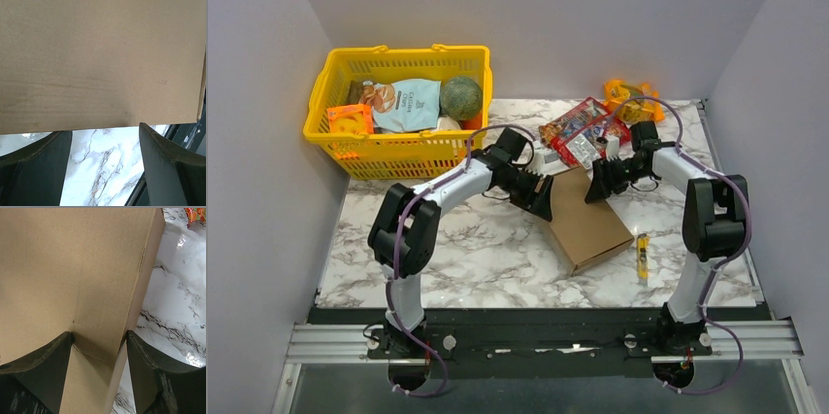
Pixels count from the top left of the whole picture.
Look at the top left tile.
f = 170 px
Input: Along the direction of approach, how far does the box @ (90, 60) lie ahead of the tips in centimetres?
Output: 2.9 centimetres.
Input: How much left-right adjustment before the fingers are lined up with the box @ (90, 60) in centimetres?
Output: 1.1 centimetres left.
